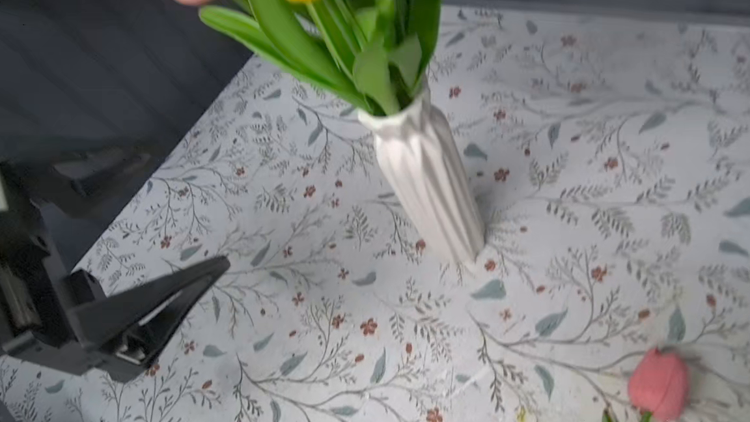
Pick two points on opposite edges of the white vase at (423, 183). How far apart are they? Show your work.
Real span ≈ 5.5 cm
Edges: (396, 195), (463, 166)
Apparent span = sqrt((463 - 396)^2 + (195 - 166)^2) = 73 px
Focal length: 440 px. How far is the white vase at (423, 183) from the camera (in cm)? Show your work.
Depth = focal length * real span / apparent span = 440 * 5.5 / 73 = 33.2 cm
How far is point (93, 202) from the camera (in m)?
0.297
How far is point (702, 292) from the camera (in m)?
0.348
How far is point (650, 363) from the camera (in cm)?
30.8
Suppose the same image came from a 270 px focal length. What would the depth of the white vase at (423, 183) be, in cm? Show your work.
Depth = focal length * real span / apparent span = 270 * 5.5 / 73 = 20.3 cm
